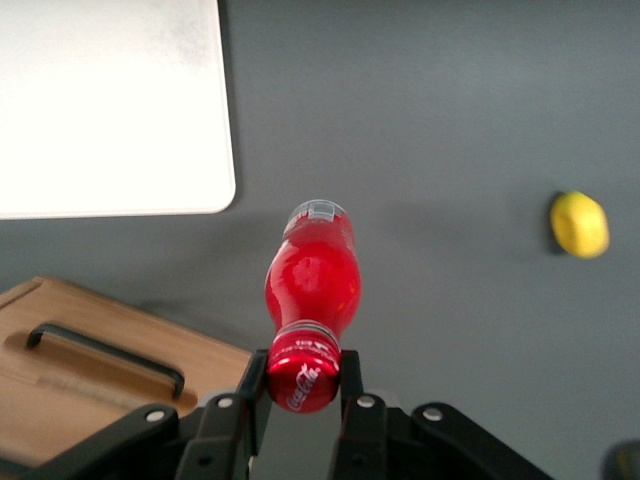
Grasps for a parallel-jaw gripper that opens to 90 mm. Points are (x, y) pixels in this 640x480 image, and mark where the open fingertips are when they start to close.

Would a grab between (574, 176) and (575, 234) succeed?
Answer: No

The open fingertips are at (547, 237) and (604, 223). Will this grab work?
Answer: Yes

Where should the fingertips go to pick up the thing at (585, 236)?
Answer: [[546, 223], [603, 211]]

